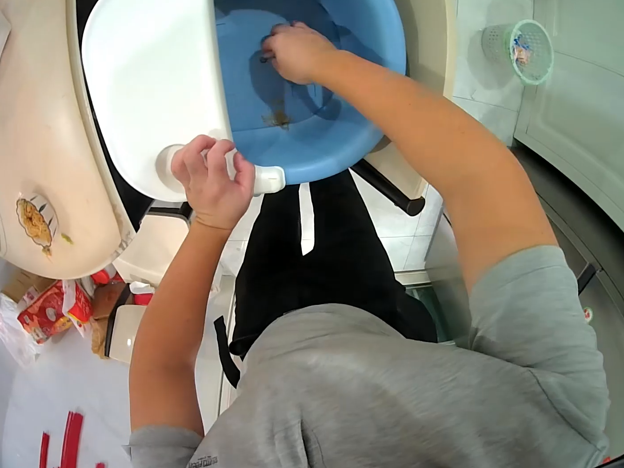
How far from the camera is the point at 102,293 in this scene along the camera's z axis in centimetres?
118.0

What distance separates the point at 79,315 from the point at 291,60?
4.876 feet

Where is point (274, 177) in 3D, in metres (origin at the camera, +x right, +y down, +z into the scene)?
(-0.053, -0.078, 0.373)

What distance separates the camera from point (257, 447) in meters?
0.175

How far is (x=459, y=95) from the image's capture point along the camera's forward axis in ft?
3.077

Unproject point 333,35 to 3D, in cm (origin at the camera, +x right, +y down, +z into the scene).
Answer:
(3.6, -33.5, 37.3)

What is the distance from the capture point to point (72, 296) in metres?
0.907

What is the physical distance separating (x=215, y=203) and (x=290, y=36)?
24.6cm

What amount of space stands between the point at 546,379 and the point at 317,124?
477 millimetres

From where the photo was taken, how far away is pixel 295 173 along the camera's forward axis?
0.383 metres

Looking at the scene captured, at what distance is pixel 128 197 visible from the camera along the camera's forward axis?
42.1cm

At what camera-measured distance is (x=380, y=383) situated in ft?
0.628

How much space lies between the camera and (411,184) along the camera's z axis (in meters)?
0.395

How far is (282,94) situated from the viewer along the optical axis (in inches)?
17.27

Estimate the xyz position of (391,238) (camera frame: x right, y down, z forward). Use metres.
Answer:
(0.443, 0.027, 1.476)
